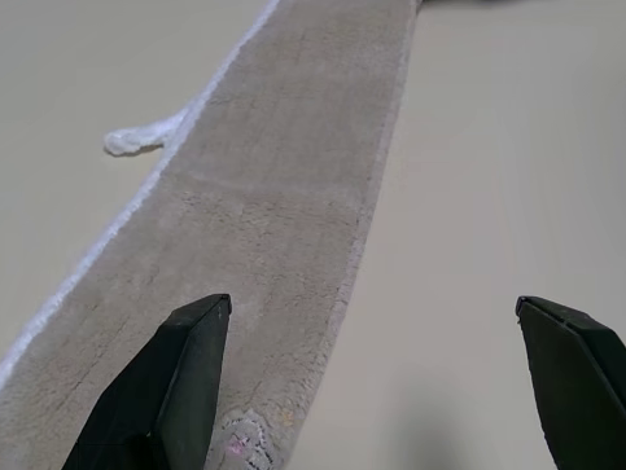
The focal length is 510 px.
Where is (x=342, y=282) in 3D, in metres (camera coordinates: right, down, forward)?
(0.012, 0.018, 0.190)

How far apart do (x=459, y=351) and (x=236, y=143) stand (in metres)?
0.137

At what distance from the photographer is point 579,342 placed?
8.9 centimetres

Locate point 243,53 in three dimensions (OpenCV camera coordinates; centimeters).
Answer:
(-3.9, -10.1, 28.7)

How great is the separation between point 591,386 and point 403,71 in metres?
0.223

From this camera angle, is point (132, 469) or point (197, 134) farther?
point (197, 134)

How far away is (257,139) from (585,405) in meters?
0.188

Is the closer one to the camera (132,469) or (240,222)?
(132,469)

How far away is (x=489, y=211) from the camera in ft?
0.700

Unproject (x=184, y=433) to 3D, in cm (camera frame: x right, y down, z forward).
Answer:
(-2.2, 3.4, 8.5)

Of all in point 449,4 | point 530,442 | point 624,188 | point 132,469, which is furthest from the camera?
point 449,4

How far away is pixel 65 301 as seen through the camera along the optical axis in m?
0.189

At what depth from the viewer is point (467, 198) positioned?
219 mm

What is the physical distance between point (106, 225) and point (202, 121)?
0.235 ft

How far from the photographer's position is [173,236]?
0.206 metres

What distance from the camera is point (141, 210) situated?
215 mm

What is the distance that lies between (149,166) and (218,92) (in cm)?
5.8

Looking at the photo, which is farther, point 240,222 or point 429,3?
point 429,3

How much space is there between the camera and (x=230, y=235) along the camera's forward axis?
20.5cm

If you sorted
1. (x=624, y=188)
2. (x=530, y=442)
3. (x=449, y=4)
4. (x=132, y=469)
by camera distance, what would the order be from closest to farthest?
(x=132, y=469) < (x=530, y=442) < (x=624, y=188) < (x=449, y=4)

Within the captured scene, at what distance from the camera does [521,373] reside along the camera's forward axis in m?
0.167

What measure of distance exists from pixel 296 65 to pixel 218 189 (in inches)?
3.93

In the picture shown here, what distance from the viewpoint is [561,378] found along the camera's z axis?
0.094 m
